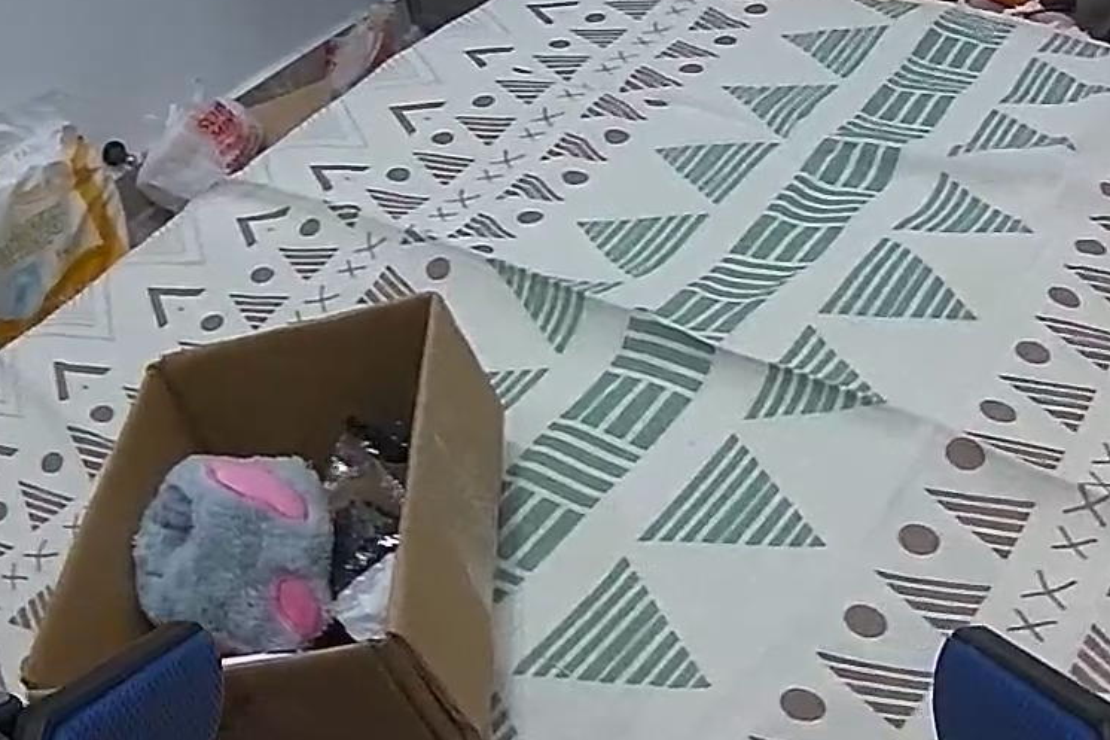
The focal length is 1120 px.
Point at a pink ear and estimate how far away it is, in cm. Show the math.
Position in the image: (247, 481)
Edge pixels: (209, 460), (307, 511)
Apparent size = sqrt((307 - 209)^2 + (511 - 460)^2) = 110 px
Real size ≈ 4.6 cm
Distance = focal length * real size / apparent size = 1120 * 4.6 / 110 = 46.8 cm
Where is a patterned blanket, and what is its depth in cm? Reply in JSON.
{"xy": [868, 319], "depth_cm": 54.0}
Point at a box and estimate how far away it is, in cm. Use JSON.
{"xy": [396, 716], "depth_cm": 35.3}
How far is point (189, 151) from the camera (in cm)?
158.0
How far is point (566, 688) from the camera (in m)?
0.423
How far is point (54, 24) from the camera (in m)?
1.471
